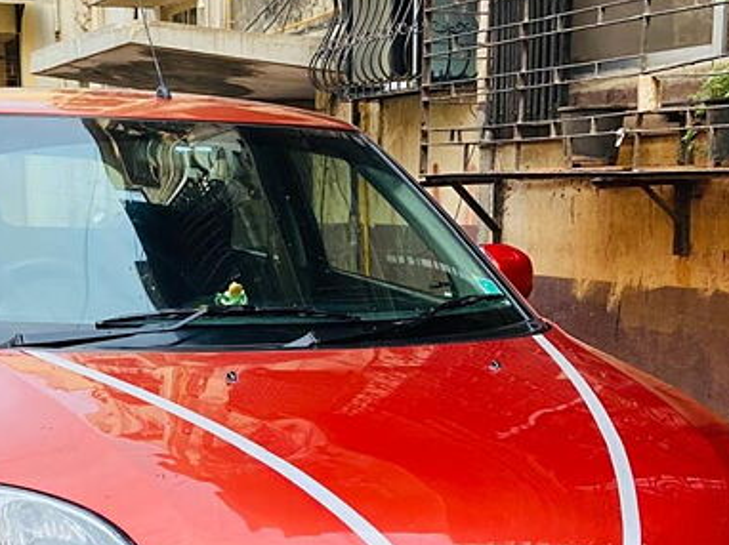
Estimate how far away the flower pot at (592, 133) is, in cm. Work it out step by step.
Edges: (561, 130), (624, 130)
Real size ~ 30.9 cm
Size in the image = 624 - 561 = 63 px
Focal length ~ 1150 px
Distance from the camera = focal length * real size / size in the image = 1150 * 30.9 / 63 = 564.0 cm
